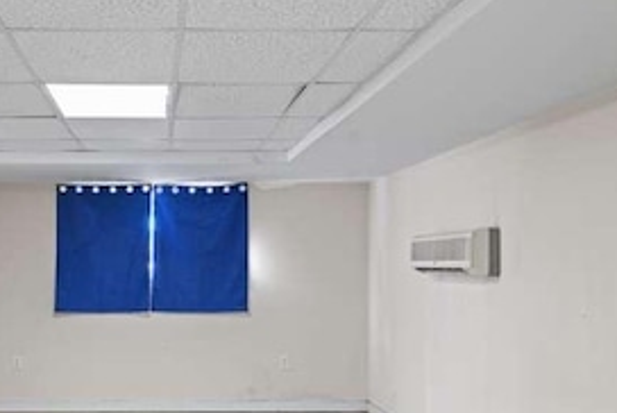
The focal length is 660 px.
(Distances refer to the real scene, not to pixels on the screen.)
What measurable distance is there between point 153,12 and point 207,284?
4.24 meters

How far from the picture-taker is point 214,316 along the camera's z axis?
6271 millimetres

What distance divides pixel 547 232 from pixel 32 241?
4386mm

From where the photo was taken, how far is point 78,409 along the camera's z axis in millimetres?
5815

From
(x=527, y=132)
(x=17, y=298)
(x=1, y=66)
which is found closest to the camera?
(x=1, y=66)

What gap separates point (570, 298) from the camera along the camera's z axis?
141 inches

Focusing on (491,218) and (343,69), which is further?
(491,218)

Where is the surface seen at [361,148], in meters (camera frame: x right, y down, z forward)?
(0.31, -0.37, 4.65)

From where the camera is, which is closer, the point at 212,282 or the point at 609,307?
the point at 609,307

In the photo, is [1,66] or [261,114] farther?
[261,114]

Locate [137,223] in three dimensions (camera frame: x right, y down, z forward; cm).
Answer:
(-166, 16, 616)

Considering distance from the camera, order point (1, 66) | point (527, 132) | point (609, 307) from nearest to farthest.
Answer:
point (1, 66), point (609, 307), point (527, 132)

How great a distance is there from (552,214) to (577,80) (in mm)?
803

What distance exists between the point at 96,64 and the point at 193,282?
3.74 metres

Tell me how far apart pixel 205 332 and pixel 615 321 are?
3831 mm

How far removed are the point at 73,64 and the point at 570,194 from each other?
2478 mm

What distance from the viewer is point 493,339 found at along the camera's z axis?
14.0ft

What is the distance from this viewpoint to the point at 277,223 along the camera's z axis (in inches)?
256

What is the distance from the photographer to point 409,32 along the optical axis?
2690mm

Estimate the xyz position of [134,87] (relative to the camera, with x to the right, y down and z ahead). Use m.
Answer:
(-0.85, -0.58, 3.17)

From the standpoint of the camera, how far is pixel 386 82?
314 cm

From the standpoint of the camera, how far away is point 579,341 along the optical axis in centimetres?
348

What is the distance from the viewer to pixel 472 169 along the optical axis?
4.61 meters
